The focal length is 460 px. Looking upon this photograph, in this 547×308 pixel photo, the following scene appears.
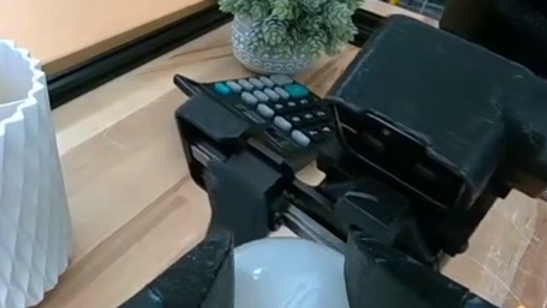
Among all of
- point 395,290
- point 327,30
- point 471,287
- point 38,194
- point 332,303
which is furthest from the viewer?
point 327,30

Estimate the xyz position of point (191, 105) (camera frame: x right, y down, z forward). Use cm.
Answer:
(-3.3, -1.9, 18.1)

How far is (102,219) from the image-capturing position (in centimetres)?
29.3

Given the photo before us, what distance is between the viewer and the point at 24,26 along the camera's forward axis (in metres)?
0.465

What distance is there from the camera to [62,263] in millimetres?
242

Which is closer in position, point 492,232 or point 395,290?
point 395,290

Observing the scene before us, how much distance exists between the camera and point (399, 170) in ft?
0.445

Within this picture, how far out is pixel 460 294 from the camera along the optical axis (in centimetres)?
7.4

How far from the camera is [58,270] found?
23.9 centimetres

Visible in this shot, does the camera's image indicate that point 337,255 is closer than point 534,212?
Yes

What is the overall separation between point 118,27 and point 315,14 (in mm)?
222

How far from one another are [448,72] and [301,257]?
6.2 centimetres

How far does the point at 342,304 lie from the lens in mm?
114

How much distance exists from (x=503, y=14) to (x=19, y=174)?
192mm

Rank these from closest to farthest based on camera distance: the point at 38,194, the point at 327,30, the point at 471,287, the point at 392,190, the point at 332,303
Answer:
the point at 332,303
the point at 392,190
the point at 38,194
the point at 471,287
the point at 327,30

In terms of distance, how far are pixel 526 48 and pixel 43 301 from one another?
0.840 ft

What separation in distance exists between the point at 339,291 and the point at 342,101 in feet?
0.165

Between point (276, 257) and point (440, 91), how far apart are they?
61 millimetres

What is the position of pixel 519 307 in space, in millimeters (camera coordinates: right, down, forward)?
(153, 96, 294)

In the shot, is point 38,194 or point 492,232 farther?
point 492,232

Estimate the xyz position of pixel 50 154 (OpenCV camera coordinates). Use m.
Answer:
(-0.105, 0.000, 0.206)

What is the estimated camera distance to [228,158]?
0.171 metres

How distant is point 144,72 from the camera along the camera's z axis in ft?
1.404
